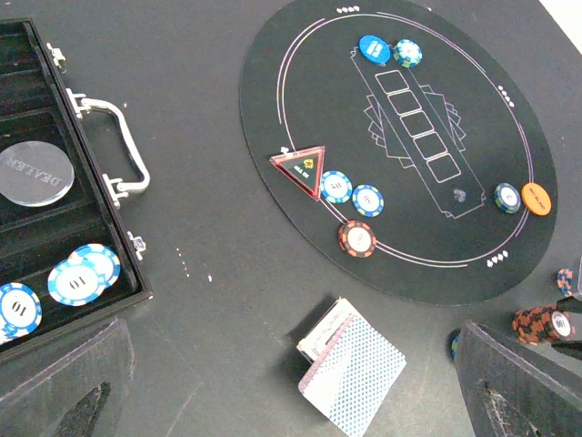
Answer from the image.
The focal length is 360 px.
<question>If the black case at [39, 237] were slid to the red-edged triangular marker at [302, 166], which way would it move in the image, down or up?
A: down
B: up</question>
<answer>B: up</answer>
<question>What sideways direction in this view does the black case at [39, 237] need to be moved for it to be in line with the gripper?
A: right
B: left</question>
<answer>A: right</answer>
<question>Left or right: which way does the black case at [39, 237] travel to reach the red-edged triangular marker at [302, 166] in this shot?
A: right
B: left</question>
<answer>A: right</answer>
